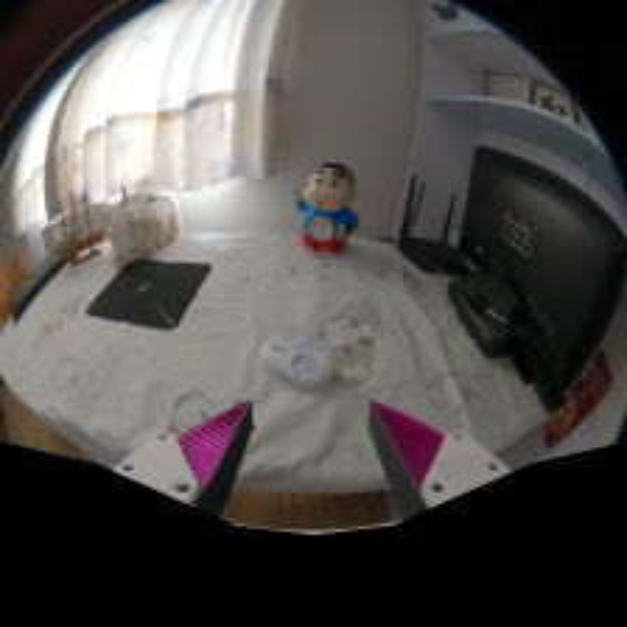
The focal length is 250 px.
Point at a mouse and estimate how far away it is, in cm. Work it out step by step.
Pixel: (292, 356)
Edges: (288, 383), (304, 344)
Size in the image = √((304 − 288)² + (383 − 344)²) = 42 px
Physical size ≈ 5.8 cm
Depth = focal length × physical size / size in the image = 250 × 5.8 / 42 = 34.5 cm
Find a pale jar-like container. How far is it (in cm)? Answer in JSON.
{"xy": [141, 222], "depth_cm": 45.4}
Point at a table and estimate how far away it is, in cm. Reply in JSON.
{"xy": [169, 379], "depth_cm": 28.3}
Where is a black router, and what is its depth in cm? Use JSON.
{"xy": [435, 256], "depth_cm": 61.0}
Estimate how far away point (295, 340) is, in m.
0.370
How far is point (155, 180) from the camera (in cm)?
63.0
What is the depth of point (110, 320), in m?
0.334
